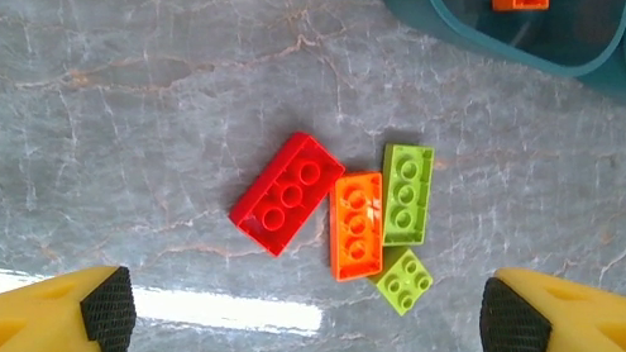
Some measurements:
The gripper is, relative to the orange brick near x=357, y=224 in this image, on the left.
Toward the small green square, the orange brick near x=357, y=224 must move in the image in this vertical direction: down.
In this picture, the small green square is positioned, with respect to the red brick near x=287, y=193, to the right.
